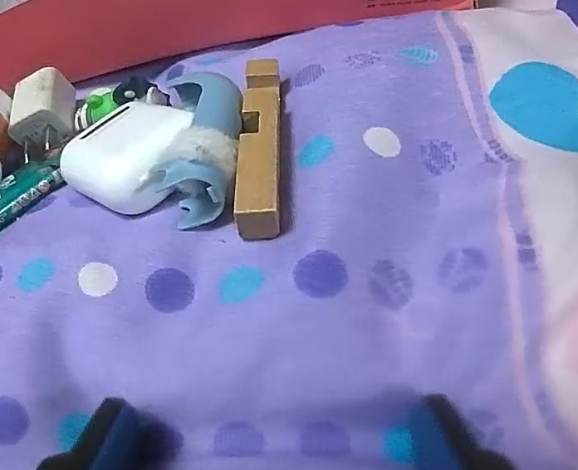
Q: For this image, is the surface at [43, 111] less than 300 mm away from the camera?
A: yes
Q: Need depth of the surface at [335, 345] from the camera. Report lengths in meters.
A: 0.115 m
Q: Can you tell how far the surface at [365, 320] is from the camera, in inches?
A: 4.6 in
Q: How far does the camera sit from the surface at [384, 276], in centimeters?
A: 12.5 cm
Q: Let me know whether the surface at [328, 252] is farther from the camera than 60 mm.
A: yes
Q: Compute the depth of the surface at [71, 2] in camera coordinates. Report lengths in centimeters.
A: 19.1 cm
